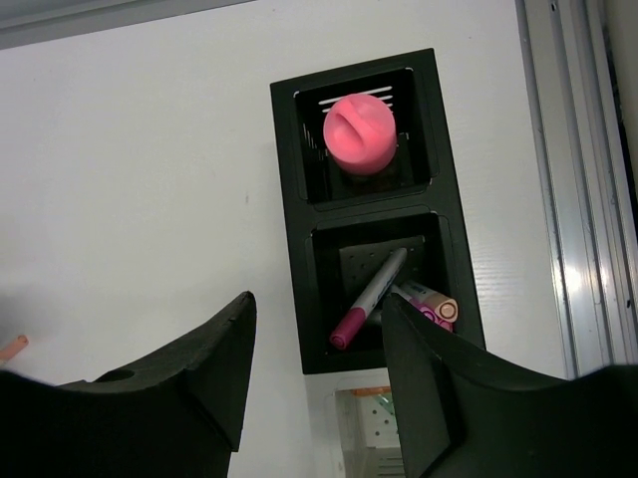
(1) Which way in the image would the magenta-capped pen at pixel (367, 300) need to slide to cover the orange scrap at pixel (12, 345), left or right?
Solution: left
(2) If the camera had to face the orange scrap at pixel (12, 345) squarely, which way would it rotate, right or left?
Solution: left
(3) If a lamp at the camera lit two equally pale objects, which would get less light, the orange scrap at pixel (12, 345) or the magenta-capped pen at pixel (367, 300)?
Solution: the orange scrap
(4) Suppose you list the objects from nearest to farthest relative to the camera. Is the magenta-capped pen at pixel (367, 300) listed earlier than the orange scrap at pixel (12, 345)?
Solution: yes
